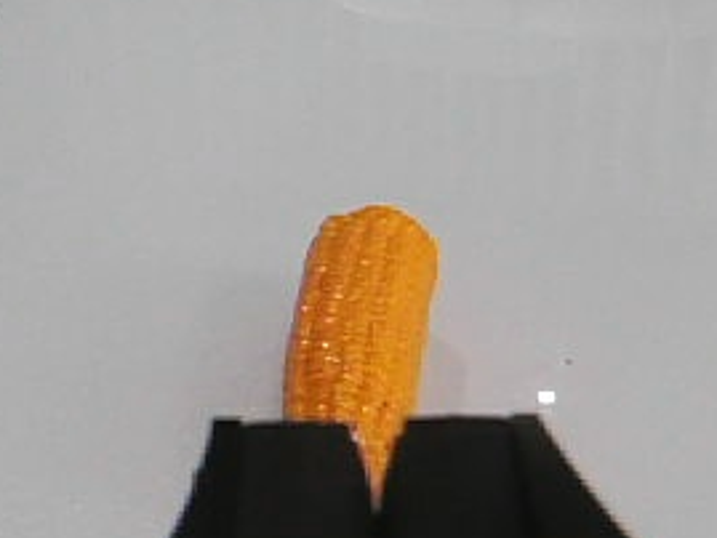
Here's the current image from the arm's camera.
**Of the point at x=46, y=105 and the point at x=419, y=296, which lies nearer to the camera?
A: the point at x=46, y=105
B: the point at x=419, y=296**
B

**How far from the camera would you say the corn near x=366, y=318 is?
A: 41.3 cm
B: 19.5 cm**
A

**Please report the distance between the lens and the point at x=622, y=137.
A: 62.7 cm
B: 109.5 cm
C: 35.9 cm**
A

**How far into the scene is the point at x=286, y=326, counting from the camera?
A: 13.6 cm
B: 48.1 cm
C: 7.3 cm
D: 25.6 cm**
B

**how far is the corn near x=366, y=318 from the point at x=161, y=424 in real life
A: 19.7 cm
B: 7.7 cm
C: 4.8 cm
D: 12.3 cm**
B

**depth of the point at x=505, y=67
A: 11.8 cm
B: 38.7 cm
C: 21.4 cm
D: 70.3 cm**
D

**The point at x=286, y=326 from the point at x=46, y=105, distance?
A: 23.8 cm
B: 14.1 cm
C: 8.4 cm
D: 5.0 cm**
A

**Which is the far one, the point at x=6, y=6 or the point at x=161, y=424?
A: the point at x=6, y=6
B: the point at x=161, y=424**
A

